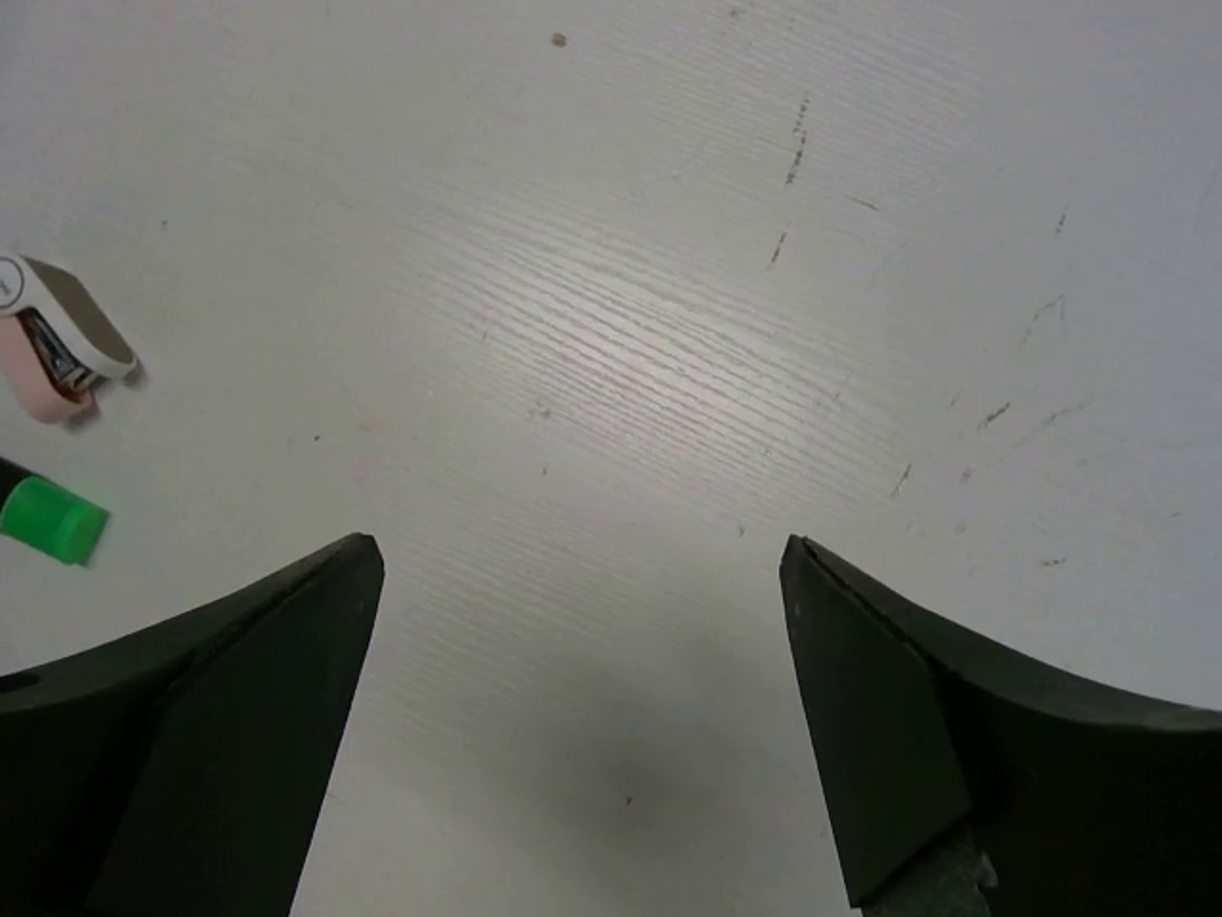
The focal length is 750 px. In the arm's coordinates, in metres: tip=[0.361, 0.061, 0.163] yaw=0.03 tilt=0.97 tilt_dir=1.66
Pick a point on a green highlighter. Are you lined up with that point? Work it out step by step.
Green highlighter: at (44, 514)
Going straight down, the gripper lands at: (628, 543)
Error right in the picture: about -0.239 m
Error up in the picture: about 0.008 m
Picture right, in the arm's axes = (cos(yaw), sin(yaw)) = (cos(0.03), sin(0.03)) = (1.000, 0.030)
Picture up, in the arm's axes = (-sin(yaw), cos(yaw)) = (-0.030, 1.000)
Move = error right * picture right + error up * picture up = -0.239 * (1.000, 0.030) + 0.008 * (-0.030, 1.000) = (-0.239, 0.001) m
Target = tip + move = (0.361, 0.061) + (-0.239, 0.001) = (0.122, 0.062) m
Distance to move = sqrt((-0.239)^2 + 0.001^2) = 0.239 m
Lined up (within 0.02 m)? 0.239 >= 0.02, so no
